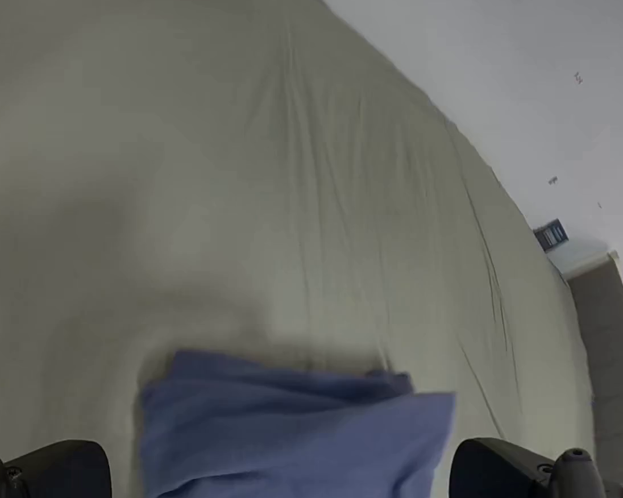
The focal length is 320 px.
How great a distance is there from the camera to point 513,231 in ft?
2.433

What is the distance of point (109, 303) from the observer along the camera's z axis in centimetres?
14.8

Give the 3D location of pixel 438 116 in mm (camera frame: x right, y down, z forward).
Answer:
(345, -363, 800)

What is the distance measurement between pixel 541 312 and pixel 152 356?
77.2 centimetres

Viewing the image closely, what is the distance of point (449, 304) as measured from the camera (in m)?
0.346

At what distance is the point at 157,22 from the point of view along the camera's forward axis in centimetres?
28.5

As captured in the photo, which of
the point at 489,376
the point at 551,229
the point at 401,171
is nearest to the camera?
the point at 489,376

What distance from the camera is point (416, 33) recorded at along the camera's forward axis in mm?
795

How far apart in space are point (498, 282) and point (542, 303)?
313mm

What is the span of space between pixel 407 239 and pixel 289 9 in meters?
0.516

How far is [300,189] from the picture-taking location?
0.927ft

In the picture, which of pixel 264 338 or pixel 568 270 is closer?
pixel 264 338

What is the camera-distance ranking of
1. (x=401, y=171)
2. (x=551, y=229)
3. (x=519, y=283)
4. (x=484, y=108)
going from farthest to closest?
1. (x=551, y=229)
2. (x=484, y=108)
3. (x=519, y=283)
4. (x=401, y=171)

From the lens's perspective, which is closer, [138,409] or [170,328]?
[138,409]

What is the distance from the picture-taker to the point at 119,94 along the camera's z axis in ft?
0.701

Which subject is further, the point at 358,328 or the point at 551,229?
the point at 551,229

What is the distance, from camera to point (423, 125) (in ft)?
2.054

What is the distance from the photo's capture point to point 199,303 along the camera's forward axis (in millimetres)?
182

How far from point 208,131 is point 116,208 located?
10.9cm

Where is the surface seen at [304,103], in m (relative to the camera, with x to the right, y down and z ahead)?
(-0.005, -0.172, 0.360)

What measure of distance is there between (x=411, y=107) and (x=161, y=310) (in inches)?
26.35

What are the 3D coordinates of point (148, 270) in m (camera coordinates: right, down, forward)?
(-0.094, 0.011, 0.172)

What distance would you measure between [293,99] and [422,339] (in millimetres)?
292
